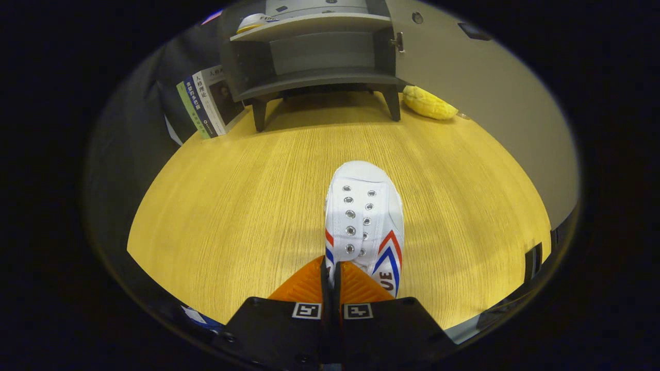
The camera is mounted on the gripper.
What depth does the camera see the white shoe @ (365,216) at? About 13.1 cm.
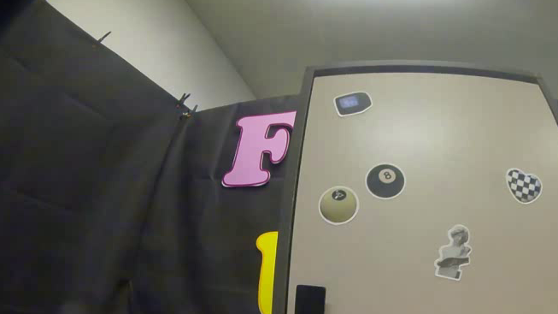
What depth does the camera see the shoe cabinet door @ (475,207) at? About 23.7 cm.
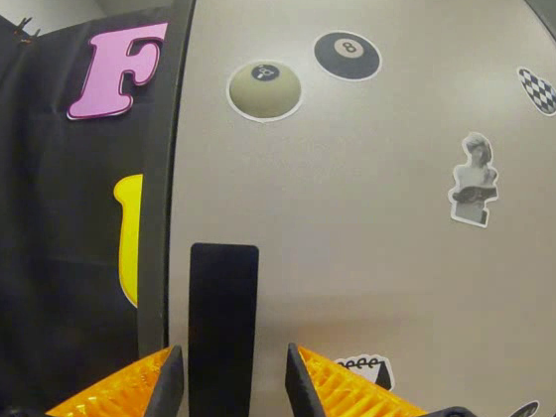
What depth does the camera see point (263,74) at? About 20.1 cm.
